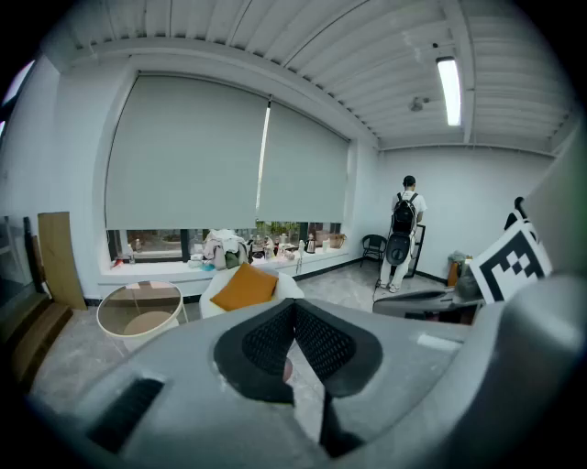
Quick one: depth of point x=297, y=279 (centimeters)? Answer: It's about 205.5 cm away.
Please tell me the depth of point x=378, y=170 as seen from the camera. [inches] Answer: 117.6 in from the camera.
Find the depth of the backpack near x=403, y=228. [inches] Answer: That's 64.3 in.
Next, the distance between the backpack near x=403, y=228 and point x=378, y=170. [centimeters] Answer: Roughly 209.2 cm.
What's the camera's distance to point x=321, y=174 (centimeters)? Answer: 218.8 cm.
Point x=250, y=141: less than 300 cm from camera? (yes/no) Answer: yes
